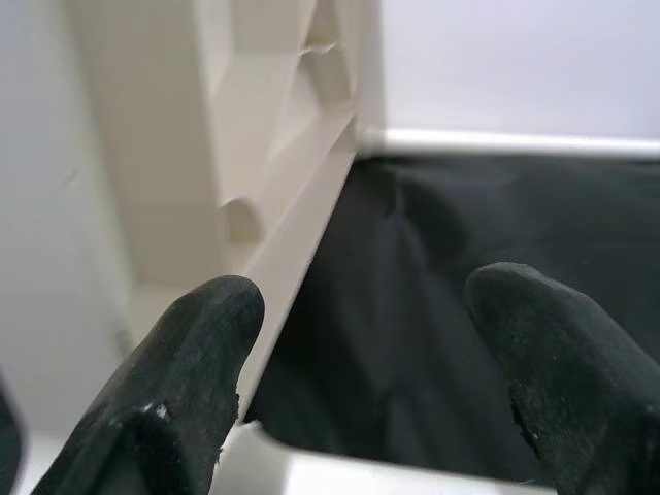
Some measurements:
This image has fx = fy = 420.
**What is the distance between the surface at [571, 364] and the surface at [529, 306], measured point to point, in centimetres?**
1.4 centimetres

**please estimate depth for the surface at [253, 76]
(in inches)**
8.1 inches

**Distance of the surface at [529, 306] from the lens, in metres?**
0.077 metres

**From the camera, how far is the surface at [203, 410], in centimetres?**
6.8 centimetres

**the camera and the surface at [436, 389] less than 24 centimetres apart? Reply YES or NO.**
YES

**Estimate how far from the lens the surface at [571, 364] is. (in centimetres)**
6.5 centimetres

